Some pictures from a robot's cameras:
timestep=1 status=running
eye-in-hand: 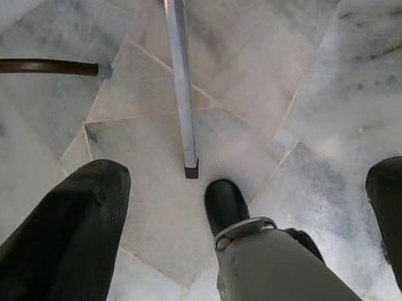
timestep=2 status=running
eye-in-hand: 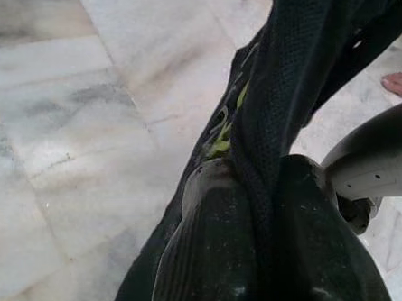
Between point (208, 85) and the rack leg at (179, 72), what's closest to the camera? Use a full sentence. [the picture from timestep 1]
For point (208, 85) versus the rack leg at (179, 72), closer to the camera is the rack leg at (179, 72).
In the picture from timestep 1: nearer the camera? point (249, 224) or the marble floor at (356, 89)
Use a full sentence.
From the camera's viewpoint, the closer of point (249, 224) and the marble floor at (356, 89) is point (249, 224).
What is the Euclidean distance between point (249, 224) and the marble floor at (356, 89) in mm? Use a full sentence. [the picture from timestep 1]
Taking depth into account, point (249, 224) and the marble floor at (356, 89) are 436 mm apart.
